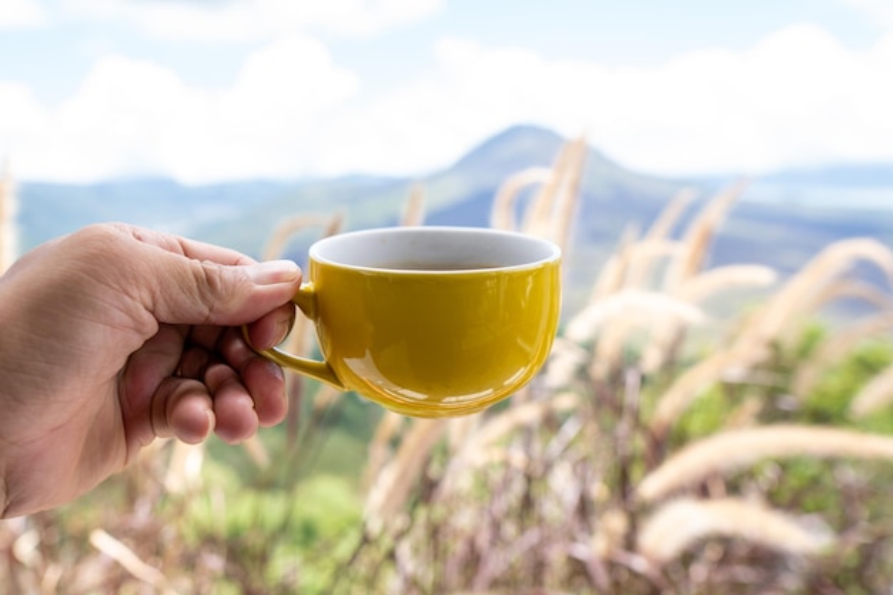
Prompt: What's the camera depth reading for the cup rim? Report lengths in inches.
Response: Estimated at 19.1 inches.

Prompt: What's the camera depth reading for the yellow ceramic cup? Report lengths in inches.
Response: Estimated at 16.5 inches.

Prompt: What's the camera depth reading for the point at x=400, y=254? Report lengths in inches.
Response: Estimated at 19.1 inches.

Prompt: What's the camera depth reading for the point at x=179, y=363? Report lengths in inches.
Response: Estimated at 21.6 inches.

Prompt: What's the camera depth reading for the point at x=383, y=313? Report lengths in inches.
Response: Estimated at 16.7 inches.

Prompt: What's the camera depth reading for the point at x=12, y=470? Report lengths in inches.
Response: Estimated at 20.0 inches.

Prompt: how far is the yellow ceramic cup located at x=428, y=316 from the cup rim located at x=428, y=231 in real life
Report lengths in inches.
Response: Around 2.9 inches, point to point.

